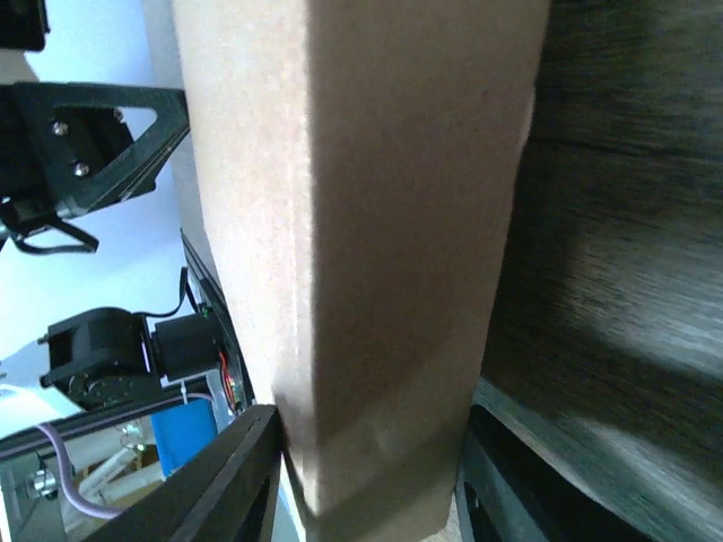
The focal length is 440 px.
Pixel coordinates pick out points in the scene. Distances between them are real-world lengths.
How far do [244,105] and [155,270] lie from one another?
71.0cm

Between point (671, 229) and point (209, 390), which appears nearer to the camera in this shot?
point (671, 229)

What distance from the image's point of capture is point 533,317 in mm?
91

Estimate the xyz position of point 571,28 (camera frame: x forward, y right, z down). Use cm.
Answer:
(7.0, 3.4, -3.9)

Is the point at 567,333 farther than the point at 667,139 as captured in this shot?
Yes

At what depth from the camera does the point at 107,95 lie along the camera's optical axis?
21.6cm

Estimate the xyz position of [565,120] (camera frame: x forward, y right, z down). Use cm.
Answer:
(7.5, 3.5, -2.6)

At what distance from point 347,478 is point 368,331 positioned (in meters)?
0.032

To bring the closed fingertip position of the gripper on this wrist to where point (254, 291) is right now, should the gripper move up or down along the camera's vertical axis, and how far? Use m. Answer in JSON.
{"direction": "up", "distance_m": 0.029}

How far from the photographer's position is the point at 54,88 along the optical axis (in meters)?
0.209

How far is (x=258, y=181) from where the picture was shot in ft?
0.258

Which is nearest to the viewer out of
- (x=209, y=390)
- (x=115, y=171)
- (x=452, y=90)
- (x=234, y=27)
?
(x=452, y=90)

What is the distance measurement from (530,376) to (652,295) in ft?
0.112

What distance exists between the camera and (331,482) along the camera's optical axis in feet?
0.260

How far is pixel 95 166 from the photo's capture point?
0.228 metres

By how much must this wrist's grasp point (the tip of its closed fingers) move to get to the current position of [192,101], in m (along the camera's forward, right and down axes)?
(0.096, -0.074, -0.109)

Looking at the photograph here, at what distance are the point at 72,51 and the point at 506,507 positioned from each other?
727mm

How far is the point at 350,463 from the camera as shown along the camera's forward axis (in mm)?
79

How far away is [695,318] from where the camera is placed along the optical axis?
0.208 feet

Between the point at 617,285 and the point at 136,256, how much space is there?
29.01 inches

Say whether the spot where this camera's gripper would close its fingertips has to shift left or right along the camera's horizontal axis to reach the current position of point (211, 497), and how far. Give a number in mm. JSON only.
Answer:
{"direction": "left", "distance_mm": 22}

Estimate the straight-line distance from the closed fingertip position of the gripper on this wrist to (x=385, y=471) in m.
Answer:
0.013

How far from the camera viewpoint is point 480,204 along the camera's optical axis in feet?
0.206

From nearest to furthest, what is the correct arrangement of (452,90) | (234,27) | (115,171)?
(452,90), (234,27), (115,171)

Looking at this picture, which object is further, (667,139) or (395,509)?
(395,509)

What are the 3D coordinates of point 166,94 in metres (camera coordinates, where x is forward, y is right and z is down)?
(0.216, -0.095, -0.087)

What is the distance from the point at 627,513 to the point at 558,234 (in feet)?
0.175
